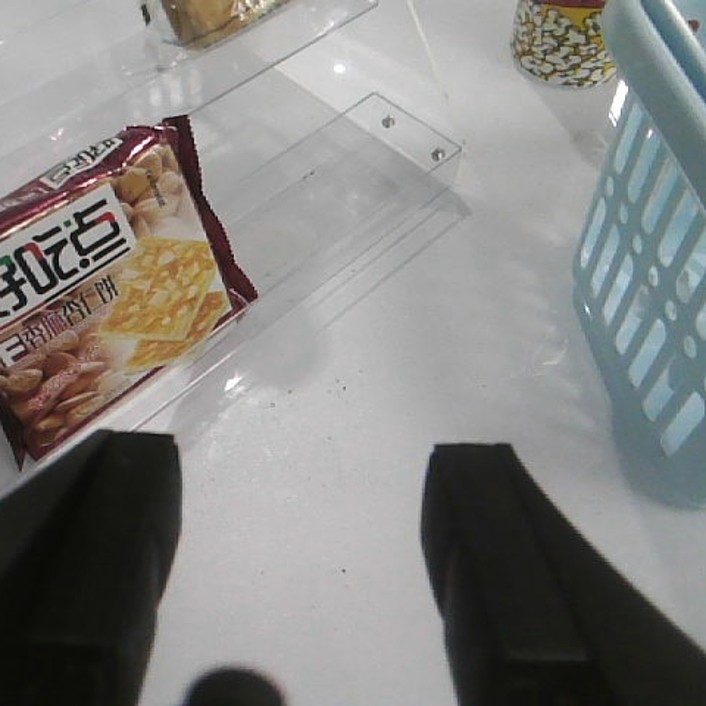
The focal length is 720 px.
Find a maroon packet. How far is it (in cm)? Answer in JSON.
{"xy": [83, 302], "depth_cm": 32.7}
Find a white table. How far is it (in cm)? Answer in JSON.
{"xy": [355, 443], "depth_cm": 38.0}
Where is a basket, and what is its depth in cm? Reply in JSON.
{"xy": [686, 294], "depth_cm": 30.5}
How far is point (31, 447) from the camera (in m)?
0.341
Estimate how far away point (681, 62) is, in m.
0.265
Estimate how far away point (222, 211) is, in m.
0.475
